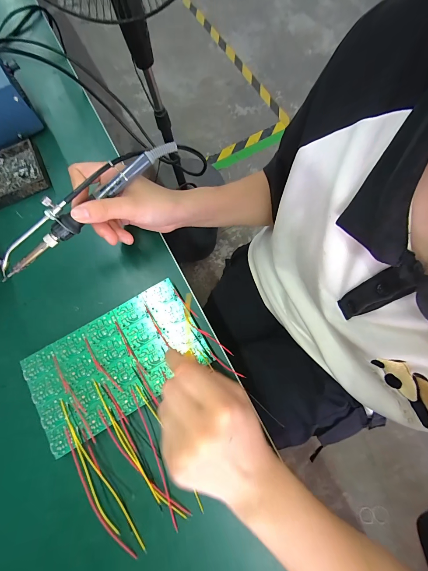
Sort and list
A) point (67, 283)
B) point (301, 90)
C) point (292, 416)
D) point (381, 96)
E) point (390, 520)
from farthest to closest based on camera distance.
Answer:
point (301, 90)
point (390, 520)
point (292, 416)
point (67, 283)
point (381, 96)

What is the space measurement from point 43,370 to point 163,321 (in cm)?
13.0

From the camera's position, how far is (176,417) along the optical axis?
0.613ft

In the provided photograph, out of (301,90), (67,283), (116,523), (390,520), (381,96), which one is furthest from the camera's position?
(301,90)

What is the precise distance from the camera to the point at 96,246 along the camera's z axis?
0.323 m

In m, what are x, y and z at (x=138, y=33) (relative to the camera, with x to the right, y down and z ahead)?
(-0.167, -0.551, 0.581)

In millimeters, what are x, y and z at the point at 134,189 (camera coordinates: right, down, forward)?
(-81, -97, 270)

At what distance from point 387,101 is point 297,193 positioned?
113mm

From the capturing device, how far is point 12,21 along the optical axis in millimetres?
447

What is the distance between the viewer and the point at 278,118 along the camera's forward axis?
4.298ft

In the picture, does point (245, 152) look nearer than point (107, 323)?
No

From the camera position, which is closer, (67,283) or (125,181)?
(125,181)

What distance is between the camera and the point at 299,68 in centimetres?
142.5

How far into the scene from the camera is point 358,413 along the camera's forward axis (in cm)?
37.2

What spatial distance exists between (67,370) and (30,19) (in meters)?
0.600

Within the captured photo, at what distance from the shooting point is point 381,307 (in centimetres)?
24.0

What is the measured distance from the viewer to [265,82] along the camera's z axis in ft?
4.578

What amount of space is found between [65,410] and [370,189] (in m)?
0.333

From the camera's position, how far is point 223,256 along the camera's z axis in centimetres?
111.2

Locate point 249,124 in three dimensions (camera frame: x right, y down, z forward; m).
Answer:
(0.177, -0.808, 1.327)

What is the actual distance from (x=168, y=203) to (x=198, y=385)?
0.185 m

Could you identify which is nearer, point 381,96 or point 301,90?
point 381,96

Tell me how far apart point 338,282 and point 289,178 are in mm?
125
